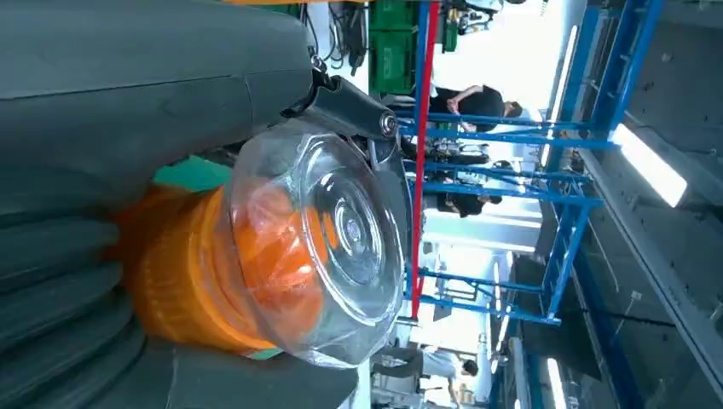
pixel (x=417, y=77) depth estimate: 8 ft.
